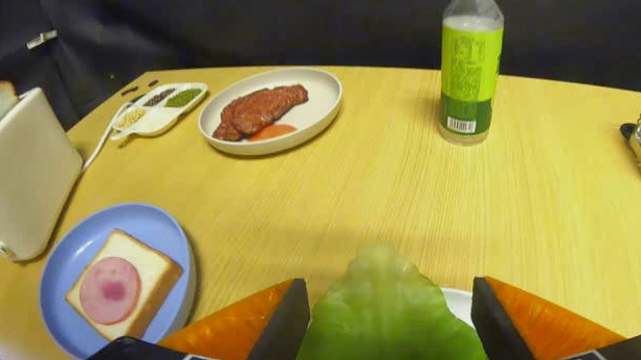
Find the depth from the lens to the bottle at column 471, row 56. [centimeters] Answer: ~27.1 centimeters
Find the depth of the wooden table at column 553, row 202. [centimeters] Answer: ~26.6 centimeters
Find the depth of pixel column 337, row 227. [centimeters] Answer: ~30.4 centimeters
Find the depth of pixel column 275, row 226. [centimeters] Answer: ~32.0 centimeters
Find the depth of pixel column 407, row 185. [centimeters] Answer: ~32.7 centimeters
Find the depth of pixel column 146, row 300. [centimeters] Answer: ~24.2 centimeters
